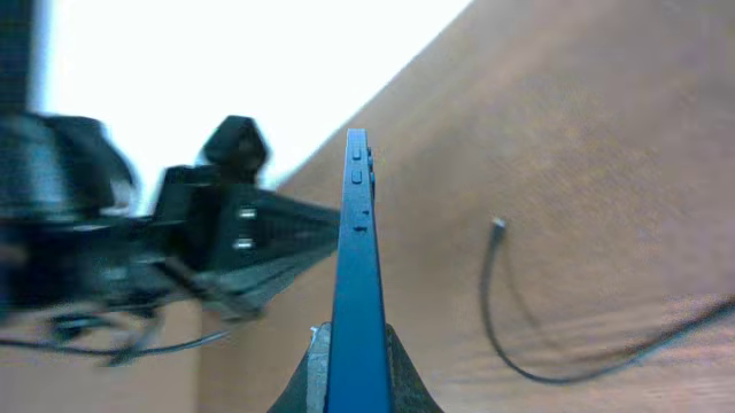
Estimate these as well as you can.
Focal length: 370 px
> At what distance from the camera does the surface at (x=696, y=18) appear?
Around 27.1 cm
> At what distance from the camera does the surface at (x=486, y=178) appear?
Around 38.3 cm
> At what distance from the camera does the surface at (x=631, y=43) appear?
Around 30.1 cm
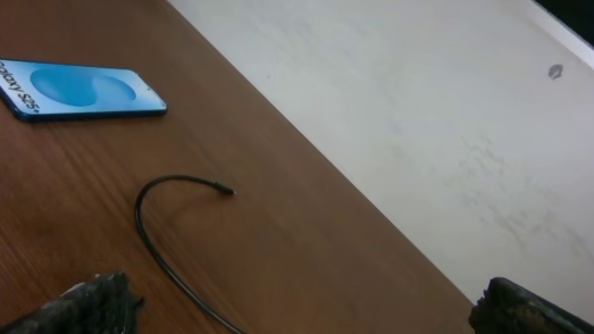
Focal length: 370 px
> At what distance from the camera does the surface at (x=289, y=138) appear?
Around 62.7 cm
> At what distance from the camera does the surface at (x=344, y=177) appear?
Around 65.3 cm
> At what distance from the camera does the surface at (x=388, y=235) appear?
Around 59.2 cm
